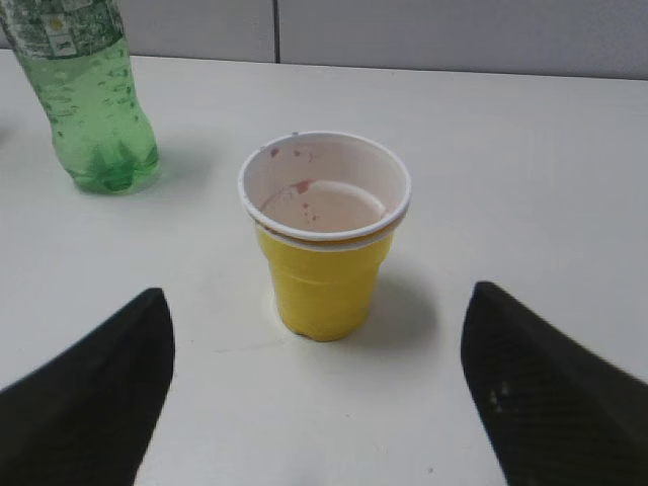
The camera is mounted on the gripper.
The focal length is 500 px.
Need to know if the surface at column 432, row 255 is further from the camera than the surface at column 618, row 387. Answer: Yep.
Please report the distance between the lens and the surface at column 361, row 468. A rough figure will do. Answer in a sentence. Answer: The camera is separated from the surface at column 361, row 468 by 20cm.
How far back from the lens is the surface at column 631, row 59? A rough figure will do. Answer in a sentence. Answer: The z-distance from the camera to the surface at column 631, row 59 is 44cm.
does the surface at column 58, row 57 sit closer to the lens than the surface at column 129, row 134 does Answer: Yep.
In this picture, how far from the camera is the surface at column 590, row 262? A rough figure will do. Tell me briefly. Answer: The depth of the surface at column 590, row 262 is 28cm.
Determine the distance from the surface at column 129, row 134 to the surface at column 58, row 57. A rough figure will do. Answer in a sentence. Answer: Between the surface at column 129, row 134 and the surface at column 58, row 57, the distance is 6cm.
